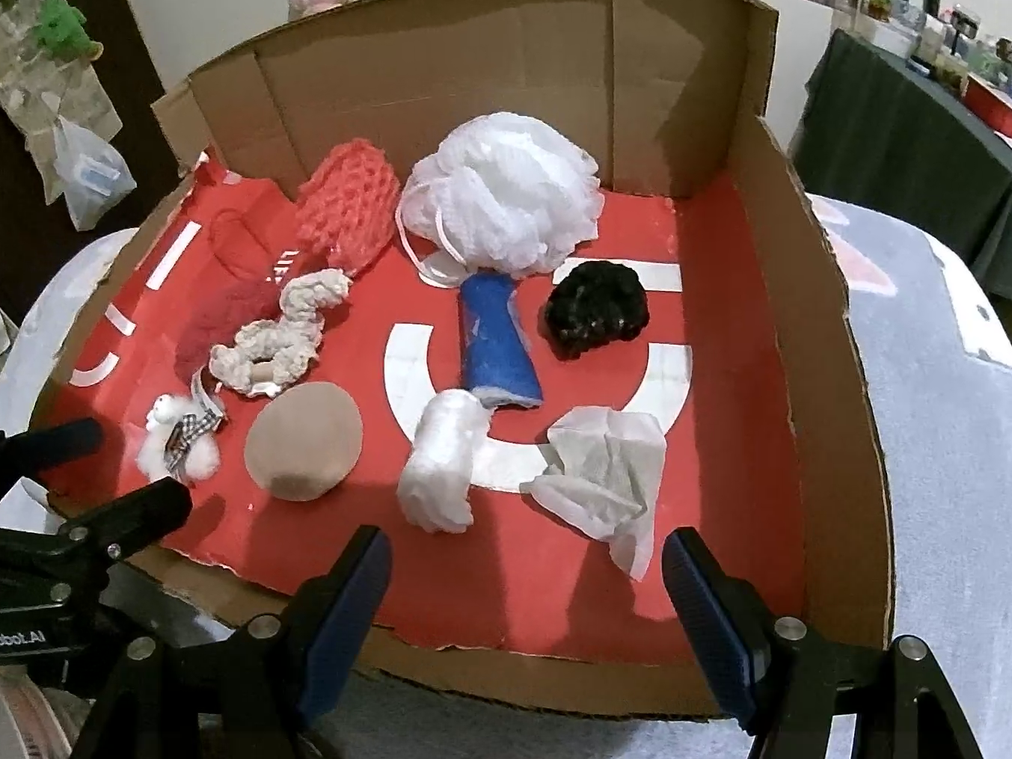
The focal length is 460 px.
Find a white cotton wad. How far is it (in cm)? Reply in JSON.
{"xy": [434, 484], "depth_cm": 14.3}
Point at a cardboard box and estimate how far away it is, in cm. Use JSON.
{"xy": [654, 72], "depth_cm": 18.3}
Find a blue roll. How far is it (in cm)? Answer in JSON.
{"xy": [496, 363], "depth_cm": 17.5}
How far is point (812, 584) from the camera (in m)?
0.107
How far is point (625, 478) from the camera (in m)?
0.152
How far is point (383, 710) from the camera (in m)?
0.132
